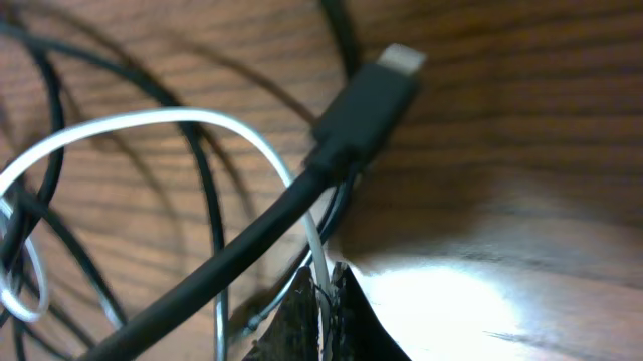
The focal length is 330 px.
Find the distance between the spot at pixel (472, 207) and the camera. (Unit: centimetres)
8.5 cm
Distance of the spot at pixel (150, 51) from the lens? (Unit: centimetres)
10.9 cm
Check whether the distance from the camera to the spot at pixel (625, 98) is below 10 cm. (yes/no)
yes
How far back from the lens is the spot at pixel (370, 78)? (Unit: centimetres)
7.8 cm
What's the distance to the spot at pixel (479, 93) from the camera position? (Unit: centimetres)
7.6 cm
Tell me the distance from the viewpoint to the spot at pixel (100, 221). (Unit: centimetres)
15.3 cm
